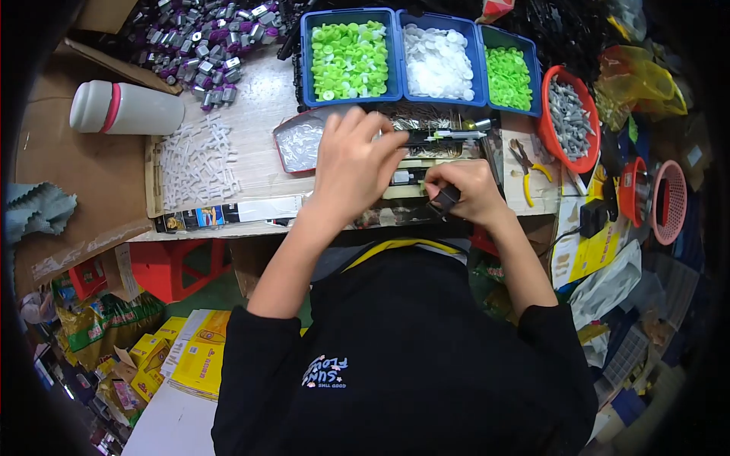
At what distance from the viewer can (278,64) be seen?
273 millimetres

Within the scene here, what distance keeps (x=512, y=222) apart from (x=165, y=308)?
200.2 cm

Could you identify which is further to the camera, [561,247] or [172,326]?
[172,326]

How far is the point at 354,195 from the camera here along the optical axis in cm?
22.0

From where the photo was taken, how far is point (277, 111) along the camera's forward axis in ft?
0.957

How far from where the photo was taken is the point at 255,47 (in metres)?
0.260

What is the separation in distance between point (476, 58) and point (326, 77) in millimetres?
211

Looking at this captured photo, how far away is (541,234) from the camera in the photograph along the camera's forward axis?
18.39 inches

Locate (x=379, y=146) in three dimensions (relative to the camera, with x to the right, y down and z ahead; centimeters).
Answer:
(1.5, -7.0, 20.7)

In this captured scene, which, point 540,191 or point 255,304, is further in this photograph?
point 540,191

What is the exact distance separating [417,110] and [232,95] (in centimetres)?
27.8

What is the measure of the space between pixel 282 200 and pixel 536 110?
1.403 ft

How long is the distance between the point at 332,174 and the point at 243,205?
0.594 ft

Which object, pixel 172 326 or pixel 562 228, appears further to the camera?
pixel 172 326

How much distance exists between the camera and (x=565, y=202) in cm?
34.1

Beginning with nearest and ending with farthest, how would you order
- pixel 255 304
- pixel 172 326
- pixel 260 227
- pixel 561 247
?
pixel 255 304 → pixel 260 227 → pixel 561 247 → pixel 172 326

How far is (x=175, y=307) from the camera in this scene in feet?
3.859

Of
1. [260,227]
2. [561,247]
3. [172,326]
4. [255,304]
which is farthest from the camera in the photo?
[172,326]

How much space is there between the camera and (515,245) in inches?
9.99

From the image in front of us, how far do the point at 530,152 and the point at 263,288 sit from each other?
0.475 meters

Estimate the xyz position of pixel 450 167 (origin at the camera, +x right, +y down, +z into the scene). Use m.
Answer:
(0.097, -0.063, 0.246)

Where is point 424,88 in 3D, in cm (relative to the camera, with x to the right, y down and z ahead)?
(8.0, -17.9, 26.6)

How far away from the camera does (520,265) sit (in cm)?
25.6
